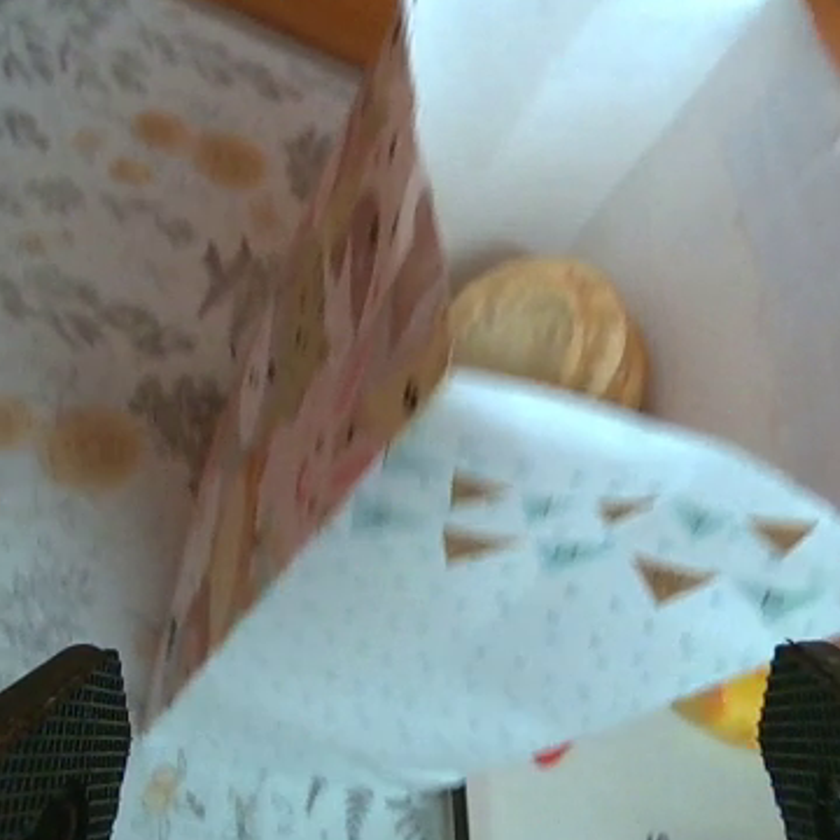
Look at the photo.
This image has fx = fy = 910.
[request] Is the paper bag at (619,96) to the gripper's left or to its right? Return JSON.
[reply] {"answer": "right"}
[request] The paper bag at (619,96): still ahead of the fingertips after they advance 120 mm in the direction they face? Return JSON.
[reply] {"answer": true}
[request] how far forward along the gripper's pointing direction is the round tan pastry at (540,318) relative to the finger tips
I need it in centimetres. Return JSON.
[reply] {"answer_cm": 21.8}
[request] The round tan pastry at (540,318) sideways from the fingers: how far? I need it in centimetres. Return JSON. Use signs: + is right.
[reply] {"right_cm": 3.4}
